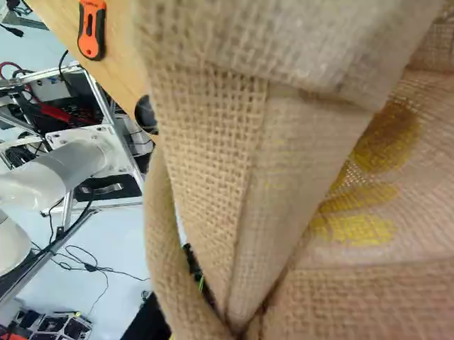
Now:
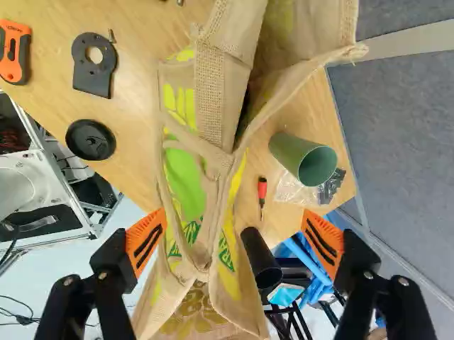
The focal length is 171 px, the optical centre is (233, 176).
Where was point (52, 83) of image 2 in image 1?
[124, 59]
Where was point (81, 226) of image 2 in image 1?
[140, 194]
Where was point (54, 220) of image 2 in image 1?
[120, 187]
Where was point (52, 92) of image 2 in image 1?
[124, 68]
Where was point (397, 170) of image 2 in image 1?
out of view
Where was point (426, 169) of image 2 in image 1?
out of view
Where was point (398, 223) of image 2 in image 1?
out of view
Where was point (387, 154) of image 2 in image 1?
out of view
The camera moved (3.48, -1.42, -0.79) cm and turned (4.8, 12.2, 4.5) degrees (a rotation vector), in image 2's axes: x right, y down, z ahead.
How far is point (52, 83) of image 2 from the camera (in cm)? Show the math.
In image 1: (124, 59)
Lens distortion: too large to triangulate
Depth ≈ 31.6 cm
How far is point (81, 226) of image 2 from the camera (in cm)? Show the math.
In image 1: (140, 194)
Lens distortion: small
Corrected for the turn = (140, 194) rotated by (-4.8, -12.2, -4.5) degrees = (86, 223)
Parallax in x = 86 - 81 = 5 px, too small to triangulate
Depth ≈ 61.1 cm
